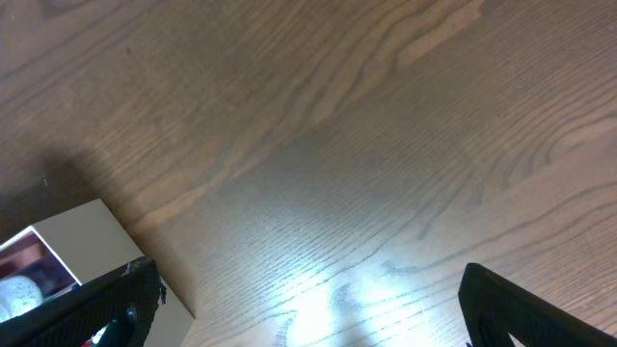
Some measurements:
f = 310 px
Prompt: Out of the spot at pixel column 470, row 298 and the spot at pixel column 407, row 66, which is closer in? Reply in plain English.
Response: The spot at pixel column 470, row 298, it seems.

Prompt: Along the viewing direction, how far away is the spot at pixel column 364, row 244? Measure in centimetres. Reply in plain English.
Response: The spot at pixel column 364, row 244 sits about 36.9 centimetres away.

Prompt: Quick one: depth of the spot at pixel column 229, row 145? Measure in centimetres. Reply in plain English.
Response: Around 35.1 centimetres.

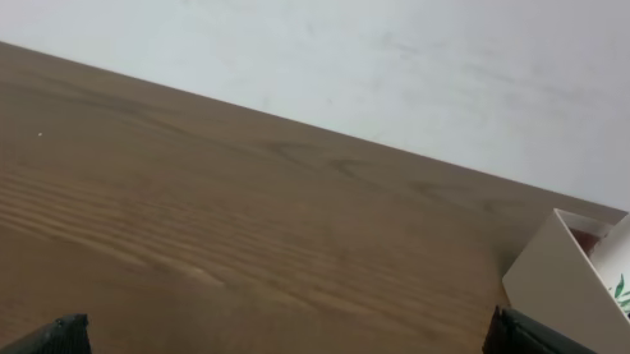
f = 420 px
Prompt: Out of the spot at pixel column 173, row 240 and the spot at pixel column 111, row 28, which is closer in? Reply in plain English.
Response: The spot at pixel column 173, row 240, it seems.

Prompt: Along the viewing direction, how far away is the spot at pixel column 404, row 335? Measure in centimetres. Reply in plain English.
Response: The spot at pixel column 404, row 335 sits about 33.2 centimetres away.

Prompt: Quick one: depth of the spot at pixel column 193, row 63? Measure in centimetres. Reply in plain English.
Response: Around 58.9 centimetres.

